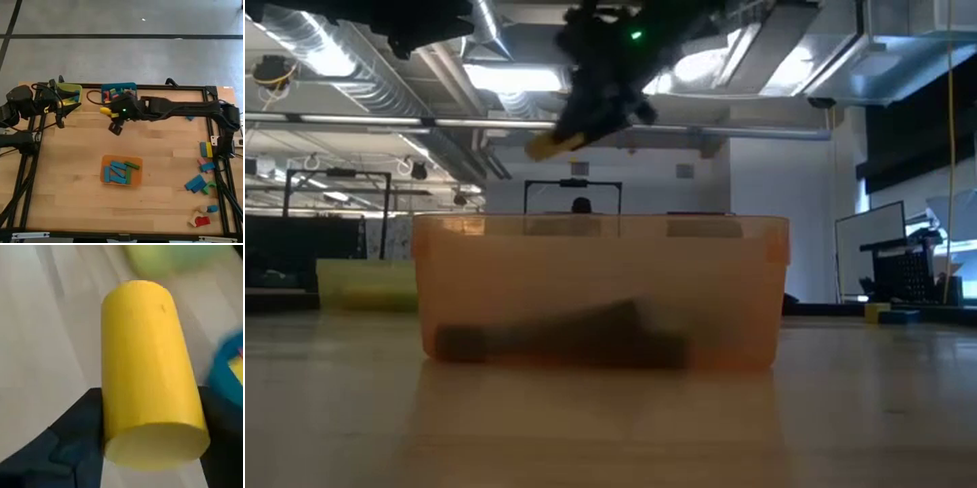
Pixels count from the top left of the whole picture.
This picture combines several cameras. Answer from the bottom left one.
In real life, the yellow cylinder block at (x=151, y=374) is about 6.4 cm long.
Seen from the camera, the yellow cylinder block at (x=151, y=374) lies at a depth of 8.8 cm.
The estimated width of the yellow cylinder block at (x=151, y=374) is 2.8 cm.
